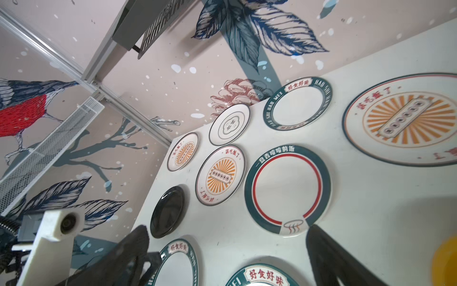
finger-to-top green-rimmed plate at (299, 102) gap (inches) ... 16.9
